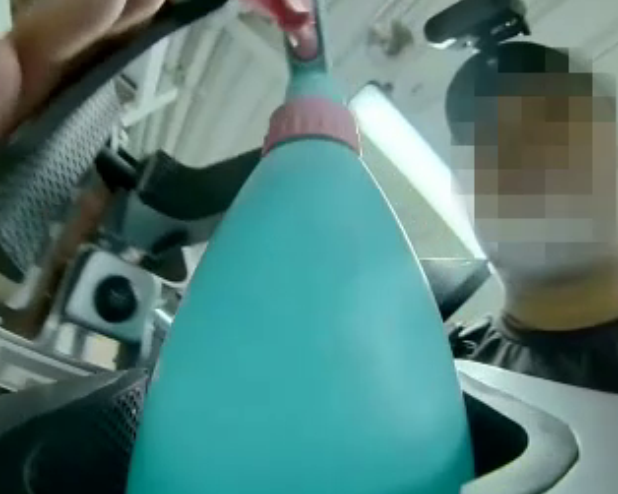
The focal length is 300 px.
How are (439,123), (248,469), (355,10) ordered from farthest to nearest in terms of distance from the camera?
(439,123)
(355,10)
(248,469)

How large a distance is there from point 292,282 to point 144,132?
241.3 centimetres

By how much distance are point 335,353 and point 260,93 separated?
2078 mm

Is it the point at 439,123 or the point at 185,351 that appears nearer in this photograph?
the point at 185,351

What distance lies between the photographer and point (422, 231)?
78.04 inches

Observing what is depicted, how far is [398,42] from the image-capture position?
98.4 cm

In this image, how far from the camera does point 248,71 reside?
1733 mm

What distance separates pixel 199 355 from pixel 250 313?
0.055ft

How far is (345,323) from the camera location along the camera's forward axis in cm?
6.6

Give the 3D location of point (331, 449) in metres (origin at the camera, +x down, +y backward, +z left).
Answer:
(0.040, -0.054, -0.005)

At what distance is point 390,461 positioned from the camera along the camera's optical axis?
54 mm

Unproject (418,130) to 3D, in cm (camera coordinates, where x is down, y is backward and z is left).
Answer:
(-49.4, -120.6, -47.9)

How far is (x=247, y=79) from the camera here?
1778 millimetres

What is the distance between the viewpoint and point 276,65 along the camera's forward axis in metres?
1.436

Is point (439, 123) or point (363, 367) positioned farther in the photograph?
point (439, 123)

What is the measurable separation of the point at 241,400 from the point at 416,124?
1.367 metres

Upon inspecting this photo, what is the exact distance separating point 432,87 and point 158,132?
1.805m

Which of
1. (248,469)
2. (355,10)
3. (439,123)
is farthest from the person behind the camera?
(439,123)

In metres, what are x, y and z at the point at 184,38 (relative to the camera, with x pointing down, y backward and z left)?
(-1.127, -1.303, 0.661)

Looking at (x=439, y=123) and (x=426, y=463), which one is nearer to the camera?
(x=426, y=463)

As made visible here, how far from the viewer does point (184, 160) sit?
2657mm

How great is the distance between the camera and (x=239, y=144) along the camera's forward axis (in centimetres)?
223.8

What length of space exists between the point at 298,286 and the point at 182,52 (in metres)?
1.850
